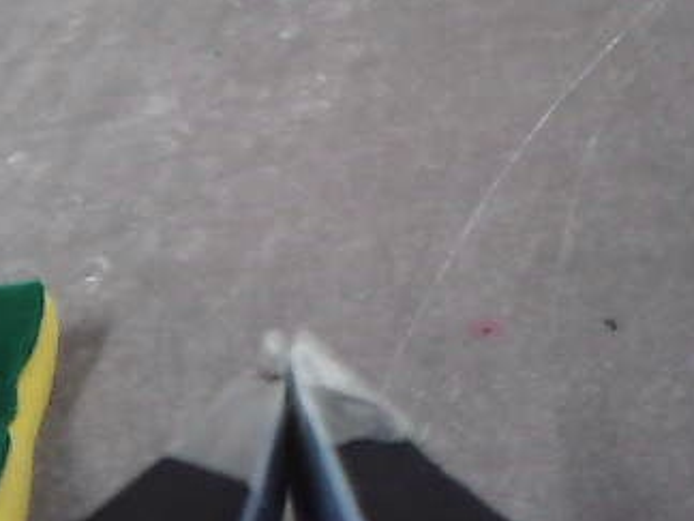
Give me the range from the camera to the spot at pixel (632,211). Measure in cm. 34.1 centimetres
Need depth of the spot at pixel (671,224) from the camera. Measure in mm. 332 millimetres
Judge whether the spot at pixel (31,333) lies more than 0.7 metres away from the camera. no
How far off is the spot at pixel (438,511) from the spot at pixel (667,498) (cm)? 18.1 centimetres
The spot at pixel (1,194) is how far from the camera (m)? 0.445 metres
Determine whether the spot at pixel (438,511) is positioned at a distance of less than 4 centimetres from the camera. no
